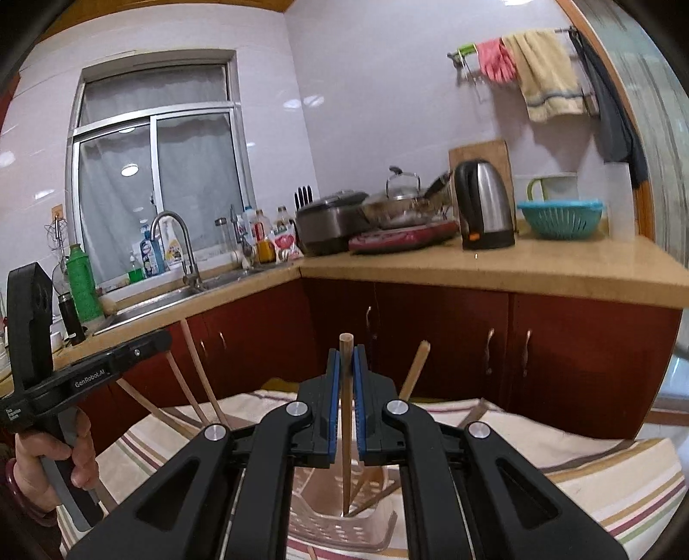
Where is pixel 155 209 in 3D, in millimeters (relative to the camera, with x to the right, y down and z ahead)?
(-1049, -448, 1136)

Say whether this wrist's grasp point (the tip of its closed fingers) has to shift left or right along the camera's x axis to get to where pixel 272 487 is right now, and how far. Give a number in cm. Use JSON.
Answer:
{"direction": "left", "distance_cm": 1.8}

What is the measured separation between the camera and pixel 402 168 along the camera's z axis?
1.12 m

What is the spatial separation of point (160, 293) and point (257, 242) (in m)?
0.56

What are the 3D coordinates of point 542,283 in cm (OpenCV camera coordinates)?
(32.7, -1.2, 35.0)

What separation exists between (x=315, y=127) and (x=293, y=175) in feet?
1.20

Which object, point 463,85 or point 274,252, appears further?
point 274,252

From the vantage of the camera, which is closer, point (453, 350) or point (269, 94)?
point (453, 350)

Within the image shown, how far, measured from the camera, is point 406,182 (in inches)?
29.09

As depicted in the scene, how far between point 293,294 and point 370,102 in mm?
1041

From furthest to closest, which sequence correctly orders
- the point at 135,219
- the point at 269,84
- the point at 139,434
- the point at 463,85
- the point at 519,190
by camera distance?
the point at 269,84 → the point at 135,219 → the point at 463,85 → the point at 519,190 → the point at 139,434

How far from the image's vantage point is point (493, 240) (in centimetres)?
55.5

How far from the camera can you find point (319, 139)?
147.6 cm

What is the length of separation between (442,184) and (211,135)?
152.7 cm

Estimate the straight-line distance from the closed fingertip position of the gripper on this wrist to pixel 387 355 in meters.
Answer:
0.63

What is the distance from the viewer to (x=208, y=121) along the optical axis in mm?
1302

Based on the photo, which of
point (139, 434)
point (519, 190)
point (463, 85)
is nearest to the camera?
point (139, 434)

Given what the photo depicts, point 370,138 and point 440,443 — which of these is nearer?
point 440,443

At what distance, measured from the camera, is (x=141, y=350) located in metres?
0.16

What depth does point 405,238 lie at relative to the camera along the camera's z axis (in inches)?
29.07

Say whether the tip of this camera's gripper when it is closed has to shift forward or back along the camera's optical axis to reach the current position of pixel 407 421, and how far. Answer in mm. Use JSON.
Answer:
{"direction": "back", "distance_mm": 57}

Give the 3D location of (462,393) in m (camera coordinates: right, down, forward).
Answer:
(0.274, 0.241, 0.545)

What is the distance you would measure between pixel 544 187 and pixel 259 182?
1.39 m

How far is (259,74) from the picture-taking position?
4.133 ft

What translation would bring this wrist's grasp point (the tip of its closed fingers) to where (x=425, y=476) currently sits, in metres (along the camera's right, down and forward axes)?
(0.018, 0.009, -0.078)

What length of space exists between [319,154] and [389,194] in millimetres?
1005

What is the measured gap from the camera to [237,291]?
2.616ft
